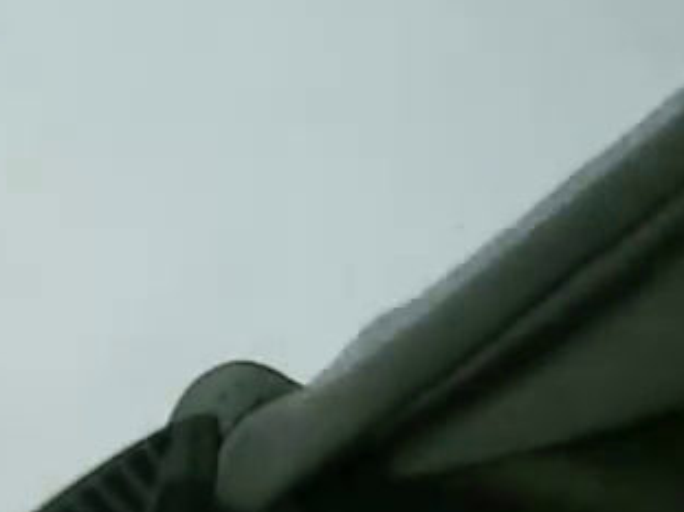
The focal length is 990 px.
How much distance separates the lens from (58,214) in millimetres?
482

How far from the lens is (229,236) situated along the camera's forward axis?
0.502m

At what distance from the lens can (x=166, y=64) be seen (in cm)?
45.9

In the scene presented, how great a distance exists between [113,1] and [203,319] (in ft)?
0.562

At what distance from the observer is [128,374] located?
0.532 m

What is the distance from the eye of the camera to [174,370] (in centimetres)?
53.4

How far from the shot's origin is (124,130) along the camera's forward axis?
0.468 m

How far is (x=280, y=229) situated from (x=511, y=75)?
13.6cm

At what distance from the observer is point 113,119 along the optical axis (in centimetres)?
46.6

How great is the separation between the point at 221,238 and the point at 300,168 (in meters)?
0.055

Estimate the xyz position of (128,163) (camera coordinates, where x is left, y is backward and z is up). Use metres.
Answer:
(0.103, -0.476, 0.045)

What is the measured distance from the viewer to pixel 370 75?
477 mm

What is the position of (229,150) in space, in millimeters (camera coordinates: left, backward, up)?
(55, -481, 51)

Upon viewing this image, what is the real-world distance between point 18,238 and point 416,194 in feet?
0.660

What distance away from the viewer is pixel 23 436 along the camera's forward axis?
0.540 metres

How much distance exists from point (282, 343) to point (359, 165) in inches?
4.32

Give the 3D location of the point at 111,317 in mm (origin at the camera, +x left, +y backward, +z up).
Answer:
(121, -514, -32)

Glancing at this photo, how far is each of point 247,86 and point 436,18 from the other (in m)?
0.094
